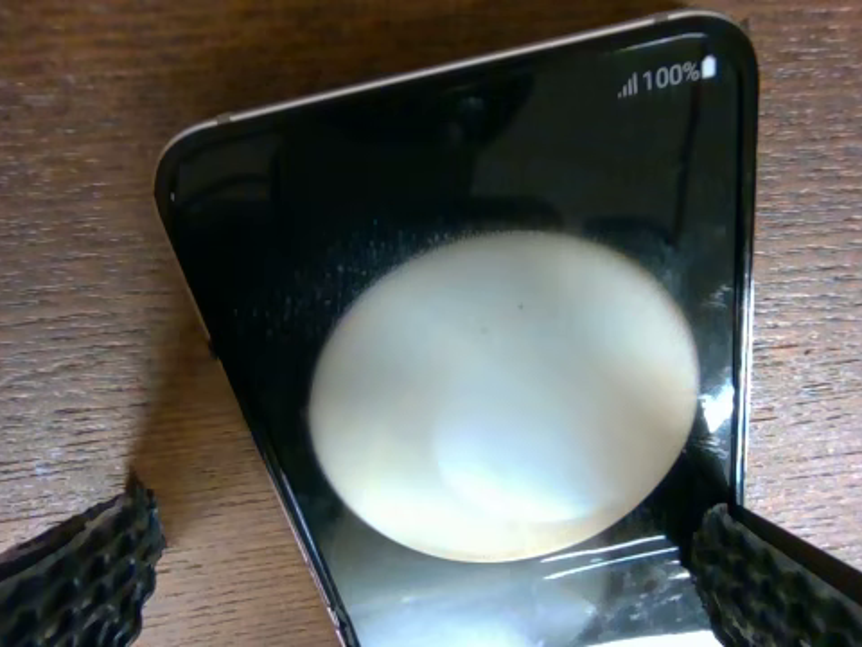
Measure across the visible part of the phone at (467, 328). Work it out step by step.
Real span ~ 7.7 cm
Endpoints: (205, 328), (749, 328)
Span in the image = 749 - 205 = 544 px
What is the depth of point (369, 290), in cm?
7.8
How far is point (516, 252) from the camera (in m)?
0.077
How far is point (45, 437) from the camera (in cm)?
8.9
